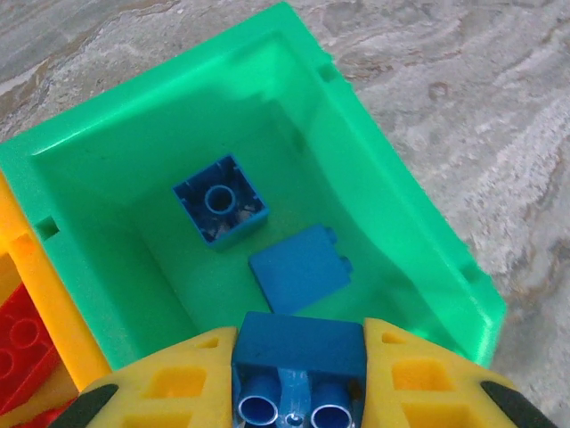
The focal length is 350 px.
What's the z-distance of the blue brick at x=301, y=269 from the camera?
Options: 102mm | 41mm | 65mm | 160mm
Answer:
160mm
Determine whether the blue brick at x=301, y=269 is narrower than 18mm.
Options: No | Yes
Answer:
No
